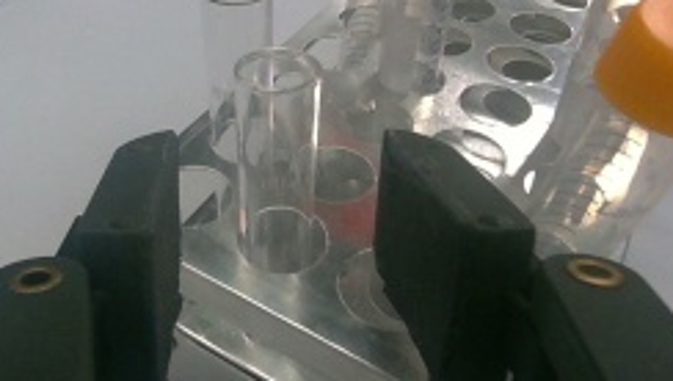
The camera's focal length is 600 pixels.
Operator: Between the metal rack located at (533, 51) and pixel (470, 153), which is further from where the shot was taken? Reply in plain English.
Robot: Of pixel (470, 153) and the metal rack located at (533, 51), the more distant from the viewpoint is the metal rack located at (533, 51).
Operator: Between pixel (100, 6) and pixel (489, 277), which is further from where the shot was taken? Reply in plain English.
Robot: Of pixel (489, 277) and pixel (100, 6), the more distant from the viewpoint is pixel (100, 6).
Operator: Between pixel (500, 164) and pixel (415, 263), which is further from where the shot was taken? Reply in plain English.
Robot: Of pixel (415, 263) and pixel (500, 164), the more distant from the viewpoint is pixel (500, 164).
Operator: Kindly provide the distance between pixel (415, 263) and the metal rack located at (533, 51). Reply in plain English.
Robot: distance from pixel (415, 263) to the metal rack located at (533, 51) is roughly 12.1 cm
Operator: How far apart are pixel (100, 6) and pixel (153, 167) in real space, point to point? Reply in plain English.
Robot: As the crow flies, pixel (100, 6) to pixel (153, 167) is 27.6 cm.
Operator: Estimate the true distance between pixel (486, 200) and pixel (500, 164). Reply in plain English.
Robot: Taking depth into account, pixel (486, 200) and pixel (500, 164) are 7.0 cm apart.
